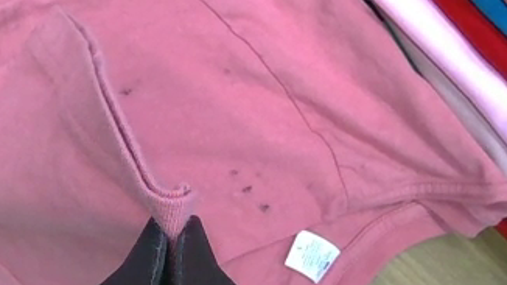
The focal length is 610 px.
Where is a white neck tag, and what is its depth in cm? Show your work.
Location: (313, 257)
Endpoints: (292, 245), (330, 267)
Size in the image = sqrt((330 - 292)**2 + (267 - 245)**2) = 44 px
Actual size ~ 2.7 cm
Distance = focal length * actual size / size in the image = 610 * 2.7 / 44 = 37.4 cm
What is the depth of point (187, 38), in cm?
35.8
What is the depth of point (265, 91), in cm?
37.0
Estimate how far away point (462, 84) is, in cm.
33.3
